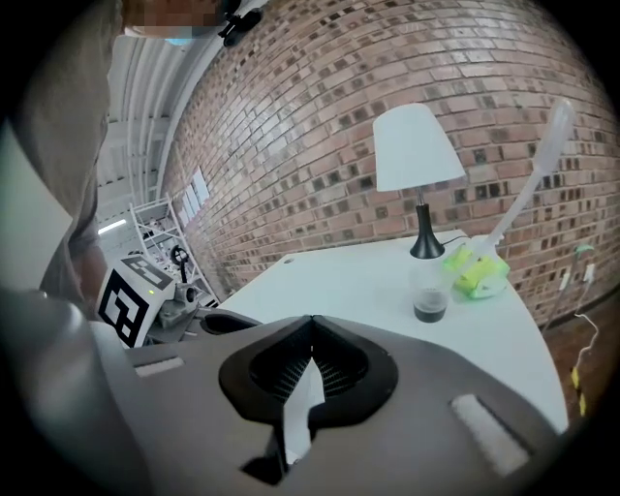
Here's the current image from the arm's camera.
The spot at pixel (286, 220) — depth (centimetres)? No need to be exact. The spot at pixel (286, 220) sits about 74 cm away.
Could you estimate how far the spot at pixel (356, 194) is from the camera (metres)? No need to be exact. I'd say 0.52 m.
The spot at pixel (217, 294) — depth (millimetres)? I'd say 1965 mm.
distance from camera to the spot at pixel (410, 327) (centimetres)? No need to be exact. The depth is 18 cm.
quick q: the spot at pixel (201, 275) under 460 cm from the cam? yep
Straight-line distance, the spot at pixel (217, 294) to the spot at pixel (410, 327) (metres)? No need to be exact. Roughly 2.49 m in a straight line.
